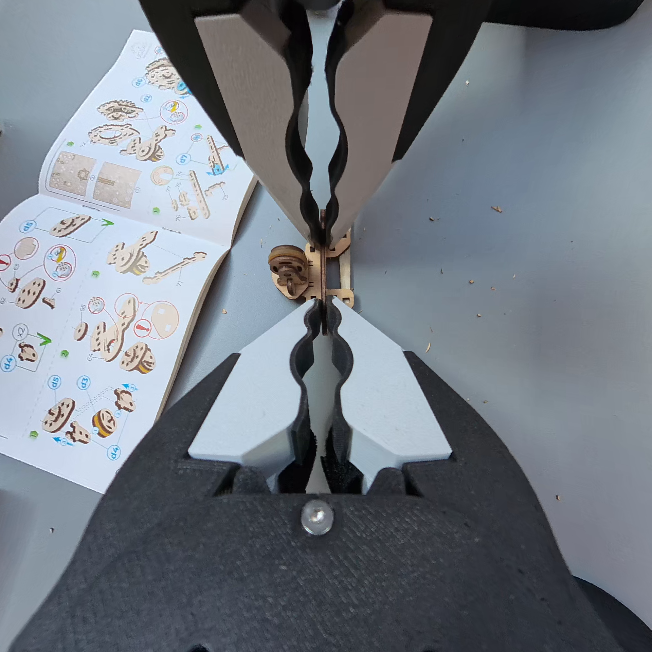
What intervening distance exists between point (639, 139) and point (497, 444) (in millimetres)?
252

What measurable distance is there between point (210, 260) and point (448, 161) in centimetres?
16.9

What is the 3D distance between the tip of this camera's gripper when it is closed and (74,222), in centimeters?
16.9

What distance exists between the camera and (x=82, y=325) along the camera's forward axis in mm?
158

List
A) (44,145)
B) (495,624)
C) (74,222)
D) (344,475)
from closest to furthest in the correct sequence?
(495,624) < (344,475) < (74,222) < (44,145)

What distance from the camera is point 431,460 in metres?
0.063

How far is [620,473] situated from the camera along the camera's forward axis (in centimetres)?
14.0

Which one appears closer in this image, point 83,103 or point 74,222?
point 74,222

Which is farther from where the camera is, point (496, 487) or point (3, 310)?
point (3, 310)

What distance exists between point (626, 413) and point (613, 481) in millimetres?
36

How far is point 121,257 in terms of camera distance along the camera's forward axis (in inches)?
6.48

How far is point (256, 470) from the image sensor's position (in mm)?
61

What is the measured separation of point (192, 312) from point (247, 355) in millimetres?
80

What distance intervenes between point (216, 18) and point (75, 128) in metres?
0.195

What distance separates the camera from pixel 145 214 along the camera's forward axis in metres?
0.180

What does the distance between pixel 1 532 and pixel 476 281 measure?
29.6 centimetres

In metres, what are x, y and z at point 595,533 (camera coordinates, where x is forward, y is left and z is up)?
(0.135, -0.133, -0.103)

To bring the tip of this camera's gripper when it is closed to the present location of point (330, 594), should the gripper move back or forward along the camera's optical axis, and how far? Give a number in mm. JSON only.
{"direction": "back", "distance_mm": 111}

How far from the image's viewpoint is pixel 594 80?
19.2 cm

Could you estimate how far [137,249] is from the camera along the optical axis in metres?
0.167

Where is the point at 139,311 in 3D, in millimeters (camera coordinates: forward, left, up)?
(157, 108, 9)

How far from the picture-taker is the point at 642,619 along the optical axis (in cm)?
12.7

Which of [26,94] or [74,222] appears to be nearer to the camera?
[74,222]

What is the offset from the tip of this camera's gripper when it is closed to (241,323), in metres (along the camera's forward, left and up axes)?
(0.012, 0.050, -0.013)

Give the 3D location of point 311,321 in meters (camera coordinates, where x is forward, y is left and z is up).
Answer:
(0.119, 0.006, 0.002)

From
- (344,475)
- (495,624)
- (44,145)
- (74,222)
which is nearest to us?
(495,624)

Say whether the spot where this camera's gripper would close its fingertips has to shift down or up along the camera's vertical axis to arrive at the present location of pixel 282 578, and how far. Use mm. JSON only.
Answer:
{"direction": "down", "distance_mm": 54}
